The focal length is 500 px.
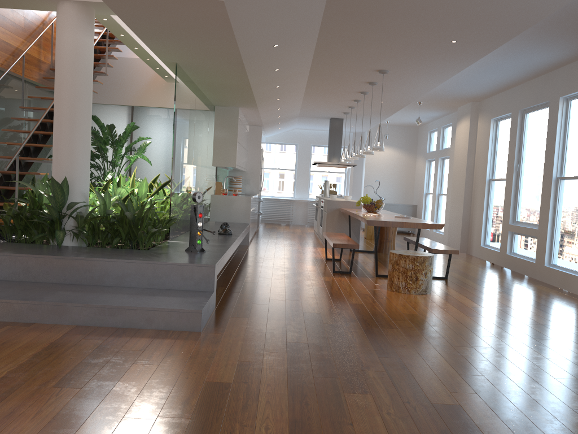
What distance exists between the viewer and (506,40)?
15.5ft

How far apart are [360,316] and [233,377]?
5.61 ft

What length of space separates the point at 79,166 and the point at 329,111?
6000 millimetres

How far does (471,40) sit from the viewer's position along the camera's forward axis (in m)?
4.80

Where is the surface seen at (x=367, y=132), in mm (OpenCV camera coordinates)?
(2002, -2162, 12822)

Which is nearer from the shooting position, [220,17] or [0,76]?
[220,17]

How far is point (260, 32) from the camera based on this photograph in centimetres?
432

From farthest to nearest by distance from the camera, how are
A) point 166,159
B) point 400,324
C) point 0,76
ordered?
point 166,159, point 0,76, point 400,324

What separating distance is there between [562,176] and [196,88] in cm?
478

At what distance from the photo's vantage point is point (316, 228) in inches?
416

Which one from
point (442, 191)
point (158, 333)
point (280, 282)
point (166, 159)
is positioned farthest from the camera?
point (442, 191)

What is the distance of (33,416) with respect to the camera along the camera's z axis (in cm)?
213

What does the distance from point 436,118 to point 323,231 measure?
163 inches

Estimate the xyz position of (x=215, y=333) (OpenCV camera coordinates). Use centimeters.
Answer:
(-51, 80, 344)

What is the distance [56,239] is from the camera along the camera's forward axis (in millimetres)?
4323

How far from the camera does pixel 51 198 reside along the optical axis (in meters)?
4.61

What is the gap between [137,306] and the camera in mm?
3440

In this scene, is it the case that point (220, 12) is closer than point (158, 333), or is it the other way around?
point (158, 333)

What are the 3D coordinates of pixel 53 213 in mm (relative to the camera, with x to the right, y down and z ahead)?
(-2093, -33, 4446)

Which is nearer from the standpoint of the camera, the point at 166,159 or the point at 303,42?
the point at 303,42

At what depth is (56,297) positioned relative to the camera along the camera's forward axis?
11.7 feet

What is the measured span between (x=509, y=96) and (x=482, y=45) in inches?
122

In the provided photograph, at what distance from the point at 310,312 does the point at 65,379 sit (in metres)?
2.09
